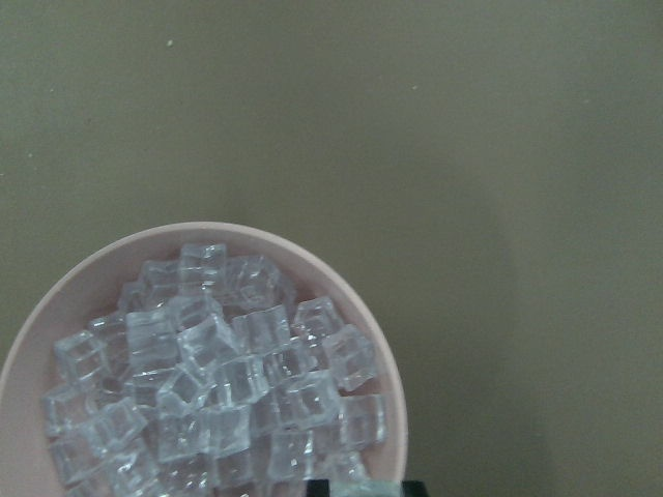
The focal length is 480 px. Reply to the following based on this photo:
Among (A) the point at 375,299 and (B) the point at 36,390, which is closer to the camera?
(B) the point at 36,390

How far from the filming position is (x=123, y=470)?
0.263 meters

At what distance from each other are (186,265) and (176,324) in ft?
0.106

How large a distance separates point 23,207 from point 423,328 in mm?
294

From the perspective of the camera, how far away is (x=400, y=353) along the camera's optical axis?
318 millimetres

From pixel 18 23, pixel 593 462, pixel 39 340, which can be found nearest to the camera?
pixel 39 340

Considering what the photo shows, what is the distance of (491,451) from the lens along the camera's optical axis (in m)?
0.308

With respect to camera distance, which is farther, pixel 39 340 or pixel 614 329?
pixel 614 329

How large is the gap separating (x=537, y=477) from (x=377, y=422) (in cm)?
13.0

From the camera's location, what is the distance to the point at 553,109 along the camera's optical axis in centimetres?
32.6

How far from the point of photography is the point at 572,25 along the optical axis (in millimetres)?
330

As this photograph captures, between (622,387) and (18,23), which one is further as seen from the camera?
(18,23)

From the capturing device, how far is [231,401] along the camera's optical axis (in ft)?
0.854

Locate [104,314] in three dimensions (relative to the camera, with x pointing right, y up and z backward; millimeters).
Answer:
(-128, -35, -270)

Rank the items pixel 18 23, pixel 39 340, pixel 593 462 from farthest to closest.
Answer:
1. pixel 18 23
2. pixel 593 462
3. pixel 39 340

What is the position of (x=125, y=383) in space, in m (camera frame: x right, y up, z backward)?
(-0.112, -0.072, -0.263)

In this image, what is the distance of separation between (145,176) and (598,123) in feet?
1.025

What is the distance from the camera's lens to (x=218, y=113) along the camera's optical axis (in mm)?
341

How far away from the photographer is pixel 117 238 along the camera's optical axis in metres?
0.338

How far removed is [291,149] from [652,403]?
0.943 ft

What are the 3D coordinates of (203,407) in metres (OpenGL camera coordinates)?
(-0.069, -0.084, -0.260)

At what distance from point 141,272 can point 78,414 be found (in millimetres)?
84

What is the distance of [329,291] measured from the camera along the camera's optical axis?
0.250 metres
